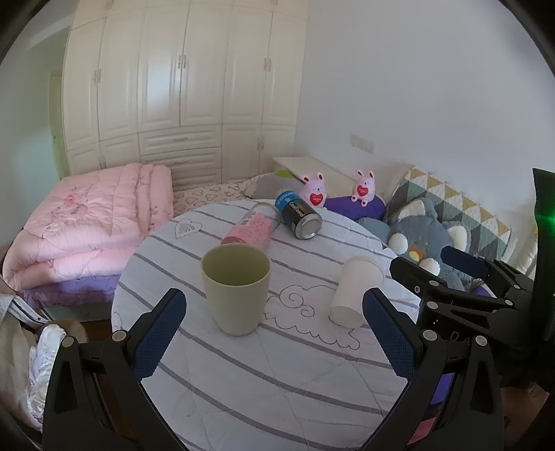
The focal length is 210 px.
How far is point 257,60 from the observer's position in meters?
1.571

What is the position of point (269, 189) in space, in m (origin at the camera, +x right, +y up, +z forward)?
(-0.023, 0.257, 1.401)

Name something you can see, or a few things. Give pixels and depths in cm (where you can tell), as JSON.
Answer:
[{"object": "folded pink quilt", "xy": [90, 222], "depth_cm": 65.3}, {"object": "pale green cup", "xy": [236, 280]}]

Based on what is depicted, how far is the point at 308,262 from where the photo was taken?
394 mm

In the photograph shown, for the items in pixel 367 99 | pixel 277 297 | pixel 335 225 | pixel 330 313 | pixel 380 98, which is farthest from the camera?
pixel 367 99

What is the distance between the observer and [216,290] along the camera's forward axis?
0.679ft

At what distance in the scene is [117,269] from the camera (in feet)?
2.193

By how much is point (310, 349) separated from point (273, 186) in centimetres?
123.4

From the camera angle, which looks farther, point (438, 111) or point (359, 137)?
point (359, 137)

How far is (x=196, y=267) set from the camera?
1.160ft

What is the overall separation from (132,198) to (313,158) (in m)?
1.619

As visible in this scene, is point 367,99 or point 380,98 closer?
point 380,98

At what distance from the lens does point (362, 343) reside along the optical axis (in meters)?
0.253

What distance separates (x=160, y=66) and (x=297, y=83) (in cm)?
136.6

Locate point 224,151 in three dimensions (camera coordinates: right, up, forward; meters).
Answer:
(-0.470, 0.758, 1.960)

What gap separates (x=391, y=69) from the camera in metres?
0.958

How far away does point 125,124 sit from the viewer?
4.577 ft

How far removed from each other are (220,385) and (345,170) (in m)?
1.690
